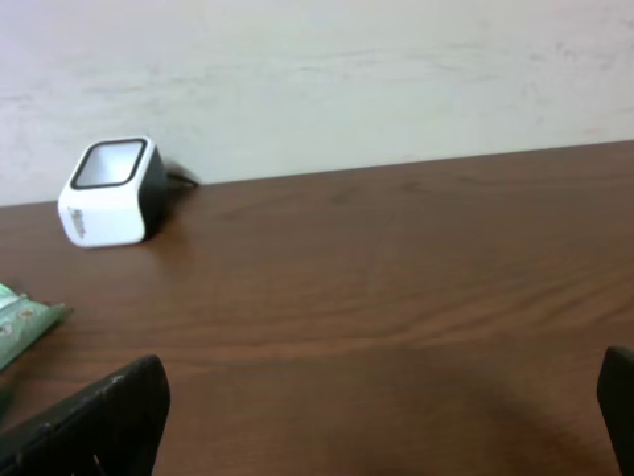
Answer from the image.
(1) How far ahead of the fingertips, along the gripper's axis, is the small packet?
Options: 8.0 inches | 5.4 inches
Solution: 8.0 inches
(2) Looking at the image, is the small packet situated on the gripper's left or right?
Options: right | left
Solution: left
